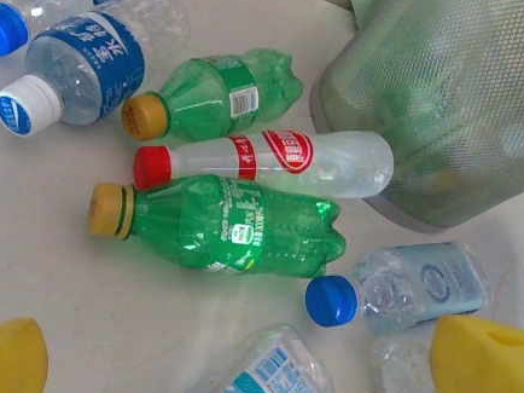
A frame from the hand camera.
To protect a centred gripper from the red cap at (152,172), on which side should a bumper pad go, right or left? left
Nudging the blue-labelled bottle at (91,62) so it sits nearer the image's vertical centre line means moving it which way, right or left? right
